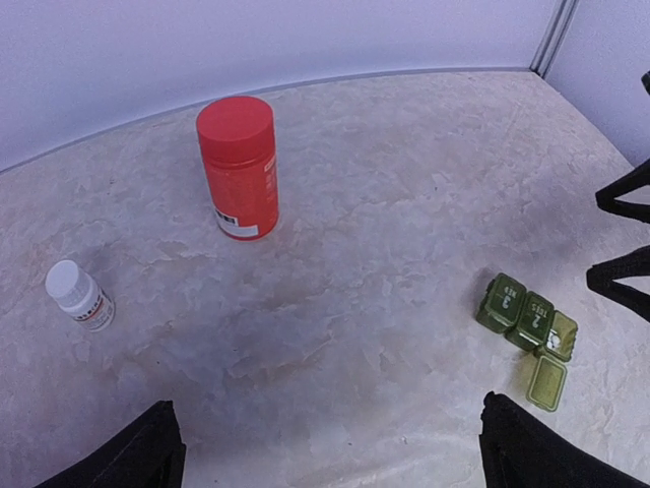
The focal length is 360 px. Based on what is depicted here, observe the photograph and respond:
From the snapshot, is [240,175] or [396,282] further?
[396,282]

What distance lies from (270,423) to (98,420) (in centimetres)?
12.6

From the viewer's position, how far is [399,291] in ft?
0.904

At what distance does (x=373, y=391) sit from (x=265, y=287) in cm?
11.1

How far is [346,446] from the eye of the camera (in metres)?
0.207

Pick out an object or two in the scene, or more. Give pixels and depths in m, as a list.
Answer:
- small white bottle (78, 298): 0.200 m

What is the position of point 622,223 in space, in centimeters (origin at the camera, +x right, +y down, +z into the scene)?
(37.7, -2.7, 34.8)

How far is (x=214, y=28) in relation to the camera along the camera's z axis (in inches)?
14.25

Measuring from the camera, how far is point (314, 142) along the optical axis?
0.369 metres

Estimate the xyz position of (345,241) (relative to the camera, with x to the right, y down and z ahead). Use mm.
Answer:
(16, -2, 299)

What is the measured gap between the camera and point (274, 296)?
0.871ft

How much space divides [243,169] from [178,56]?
0.865 ft

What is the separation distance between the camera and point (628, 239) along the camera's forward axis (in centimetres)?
33.4

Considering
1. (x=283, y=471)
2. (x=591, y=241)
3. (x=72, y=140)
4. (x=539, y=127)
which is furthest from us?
(x=539, y=127)

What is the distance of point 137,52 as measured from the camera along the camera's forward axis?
0.341 meters

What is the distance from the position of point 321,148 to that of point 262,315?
189 millimetres

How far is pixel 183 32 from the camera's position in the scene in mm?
347

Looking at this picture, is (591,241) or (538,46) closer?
(591,241)
